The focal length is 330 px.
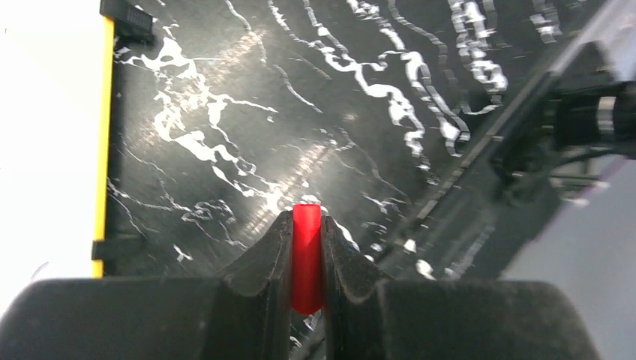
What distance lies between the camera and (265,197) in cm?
26.8

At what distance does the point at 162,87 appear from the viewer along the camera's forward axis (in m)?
0.237

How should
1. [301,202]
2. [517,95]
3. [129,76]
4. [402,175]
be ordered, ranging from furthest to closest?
[517,95] > [402,175] > [301,202] > [129,76]

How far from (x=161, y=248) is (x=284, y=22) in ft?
0.667

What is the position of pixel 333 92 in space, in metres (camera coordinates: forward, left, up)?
(0.279, -0.018, 0.078)

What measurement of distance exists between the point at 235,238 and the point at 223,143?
76mm

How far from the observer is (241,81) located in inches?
10.03

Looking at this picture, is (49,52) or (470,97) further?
(470,97)

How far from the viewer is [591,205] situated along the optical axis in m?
0.396

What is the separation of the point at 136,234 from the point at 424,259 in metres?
0.259

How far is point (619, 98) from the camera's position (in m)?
0.282

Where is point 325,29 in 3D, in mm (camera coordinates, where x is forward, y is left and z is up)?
(273, -11, 130)

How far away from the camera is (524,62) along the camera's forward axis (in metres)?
0.344

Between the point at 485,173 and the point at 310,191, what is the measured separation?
19.5cm

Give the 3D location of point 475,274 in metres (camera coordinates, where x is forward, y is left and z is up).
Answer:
(0.344, -0.174, -0.097)

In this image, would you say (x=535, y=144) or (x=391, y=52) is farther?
(x=535, y=144)

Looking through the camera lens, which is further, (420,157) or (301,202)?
(420,157)

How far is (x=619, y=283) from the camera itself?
0.426 metres

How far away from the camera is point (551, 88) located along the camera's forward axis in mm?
355

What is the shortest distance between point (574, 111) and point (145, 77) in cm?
39.2

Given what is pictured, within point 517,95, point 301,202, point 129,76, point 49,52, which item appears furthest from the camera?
point 517,95

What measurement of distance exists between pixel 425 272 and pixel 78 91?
1.058 ft

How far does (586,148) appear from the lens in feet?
1.097
